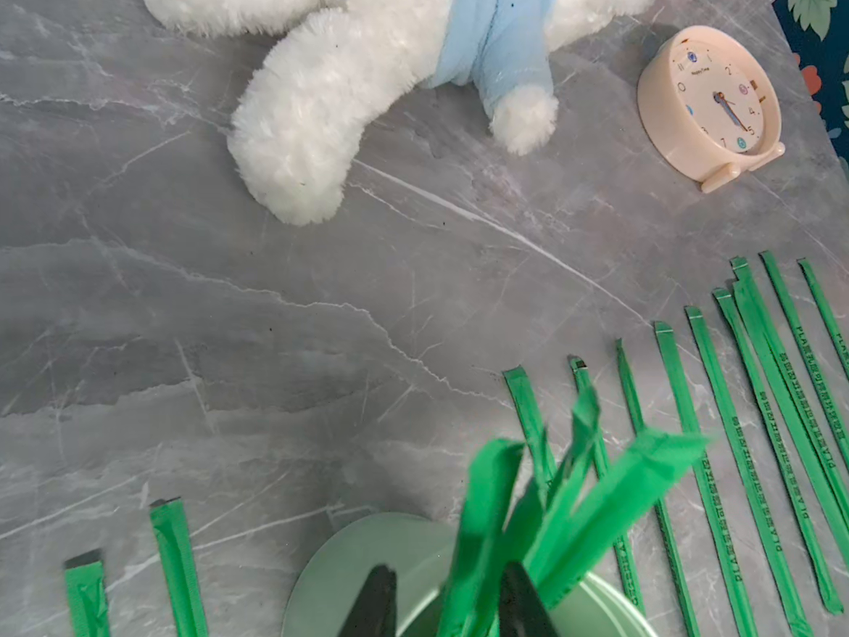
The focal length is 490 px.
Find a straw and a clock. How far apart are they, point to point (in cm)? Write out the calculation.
Straw: at (823, 307), depth ≈ 43.4 cm
Clock: at (707, 99), depth ≈ 41.5 cm
Offset across the image ≈ 20.2 cm
Depth offset = 43.4 - 41.5 = 1.9 cm
Total distance = sqrt(offset across the image^2 + depth offset^2) = sqrt(20.2^2 + 1.9^2) = 20.3 cm
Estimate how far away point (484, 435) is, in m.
0.292
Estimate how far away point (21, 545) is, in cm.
20.9
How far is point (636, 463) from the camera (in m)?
0.084
